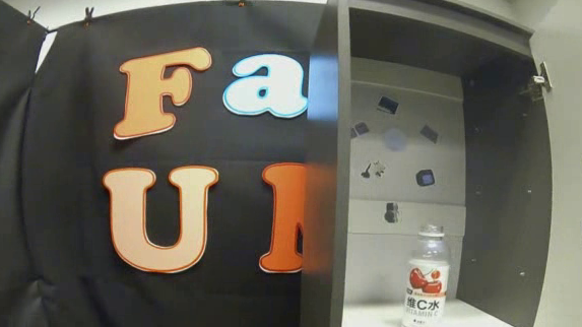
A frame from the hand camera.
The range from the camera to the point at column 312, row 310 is 19 inches.
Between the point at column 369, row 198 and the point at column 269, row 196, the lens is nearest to the point at column 369, row 198.
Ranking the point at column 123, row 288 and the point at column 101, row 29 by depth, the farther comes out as the point at column 101, row 29.
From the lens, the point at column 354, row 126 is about 27 inches away.
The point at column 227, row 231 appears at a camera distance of 30 inches.
